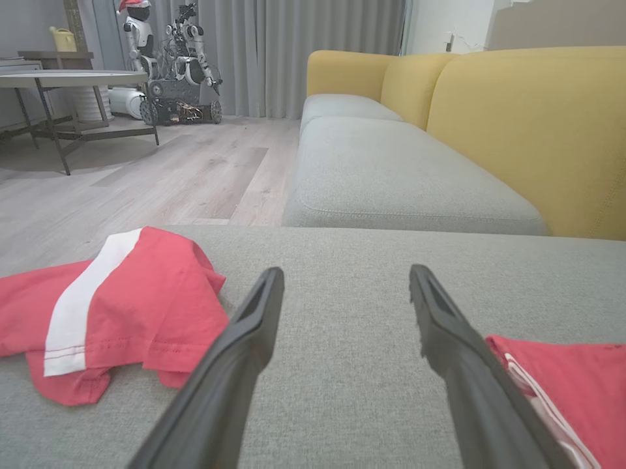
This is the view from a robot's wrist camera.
<question>Which sits further from the lens, the surface at (293,364) or the surface at (214,55)?</question>
<answer>The surface at (214,55)</answer>
<question>How far back from the lens is the surface at (124,290)?</question>
<answer>9.9 inches</answer>
<question>Does the surface at (499,127) lie beyond 80 inches of the camera? Return a boolean.</question>
<answer>False</answer>
<question>Looking at this photo, what's the depth of the surface at (186,66)?</question>
<answer>121.0 inches</answer>
<question>what's the gap in depth from the surface at (574,215) to the surface at (216,113)</question>
<answer>101.7 inches</answer>
